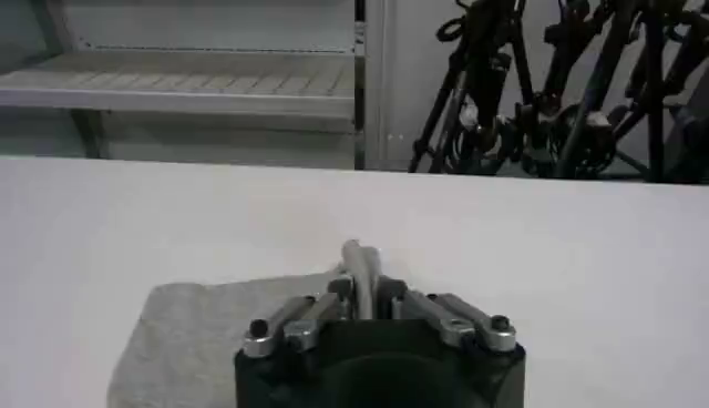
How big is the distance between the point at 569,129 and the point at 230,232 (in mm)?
793

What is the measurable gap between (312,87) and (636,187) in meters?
0.622

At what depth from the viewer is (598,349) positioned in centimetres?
19.5

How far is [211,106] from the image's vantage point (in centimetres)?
73.8

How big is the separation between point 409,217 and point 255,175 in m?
0.154

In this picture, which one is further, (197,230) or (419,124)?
(419,124)

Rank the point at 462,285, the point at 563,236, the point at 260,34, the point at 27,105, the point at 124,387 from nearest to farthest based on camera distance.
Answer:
the point at 124,387, the point at 462,285, the point at 563,236, the point at 27,105, the point at 260,34

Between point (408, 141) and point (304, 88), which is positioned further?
point (408, 141)

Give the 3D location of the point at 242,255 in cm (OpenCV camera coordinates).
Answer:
(-8.2, 3.1, 25.6)

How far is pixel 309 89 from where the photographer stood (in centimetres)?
77.7

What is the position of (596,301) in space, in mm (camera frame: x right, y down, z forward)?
(145, 55, 223)

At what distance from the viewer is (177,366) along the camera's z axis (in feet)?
0.611

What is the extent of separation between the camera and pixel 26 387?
0.178 m

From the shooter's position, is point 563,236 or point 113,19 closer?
point 563,236

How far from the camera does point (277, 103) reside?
71.9 cm

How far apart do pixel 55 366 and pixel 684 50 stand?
3.947ft

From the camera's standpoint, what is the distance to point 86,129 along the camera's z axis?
1.182m

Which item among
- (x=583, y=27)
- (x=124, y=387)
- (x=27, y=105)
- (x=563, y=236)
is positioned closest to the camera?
(x=124, y=387)

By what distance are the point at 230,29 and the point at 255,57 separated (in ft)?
0.383

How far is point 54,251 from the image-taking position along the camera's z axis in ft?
0.855

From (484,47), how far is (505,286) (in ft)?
1.866

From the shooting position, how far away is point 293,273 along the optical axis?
0.242 metres

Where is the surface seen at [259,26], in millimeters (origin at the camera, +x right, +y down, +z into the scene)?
(-275, -511, 1010)
